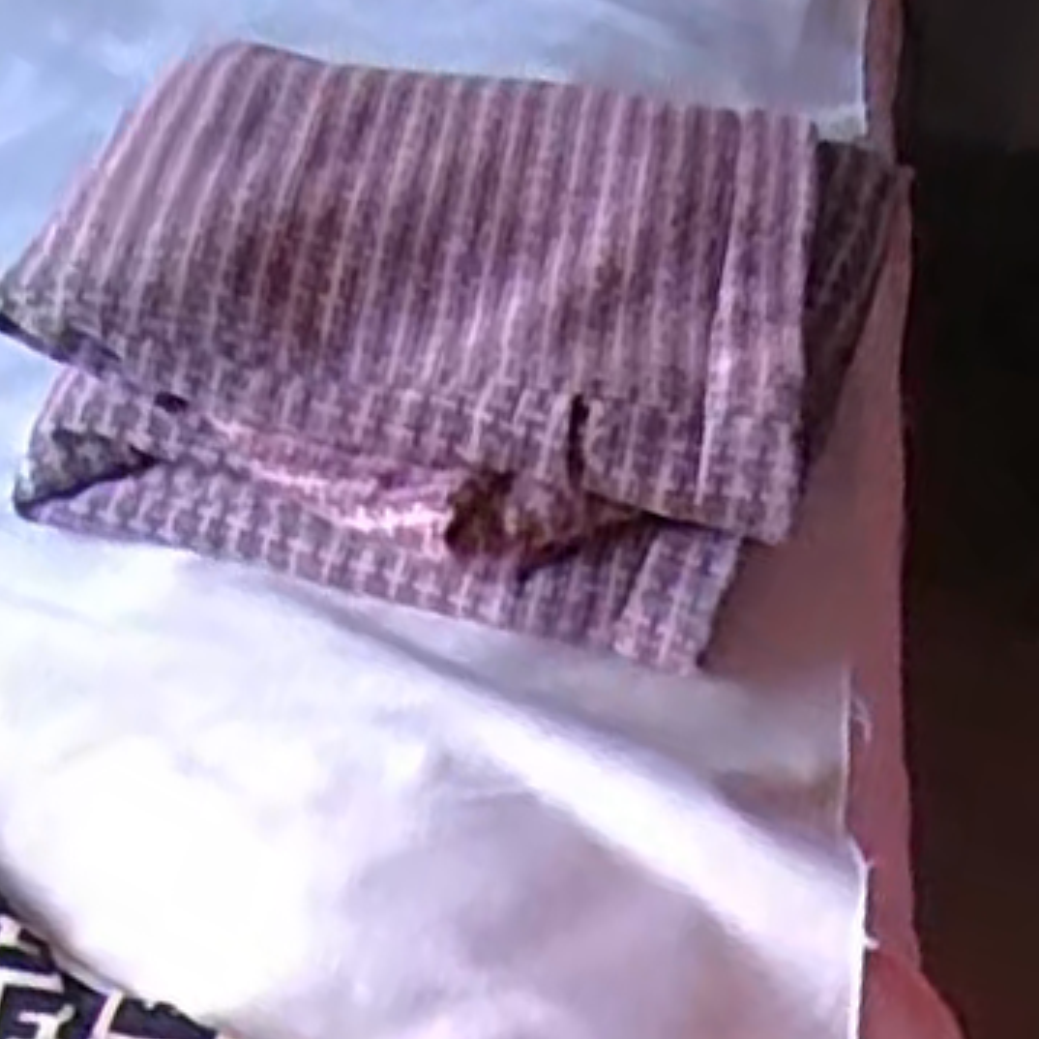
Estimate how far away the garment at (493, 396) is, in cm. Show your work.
Endpoints: (0, 289), (808, 481)
Actual span ≈ 31.3 cm
Apparent span = √((808 − 0)² + (481 − 289)²) = 830 px
Focal length ≈ 1820 px
Distance = focal length × actual span ÷ apparent span = 1820 × 31.3 ÷ 830 = 68.6 cm
